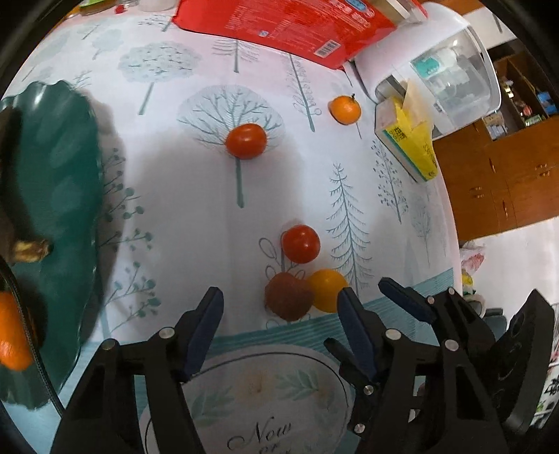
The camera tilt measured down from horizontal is 57 degrees.
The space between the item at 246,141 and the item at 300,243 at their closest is 2.3 in.
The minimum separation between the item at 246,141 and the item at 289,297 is 3.4 in.
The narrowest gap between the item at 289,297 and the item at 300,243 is 0.6 in.
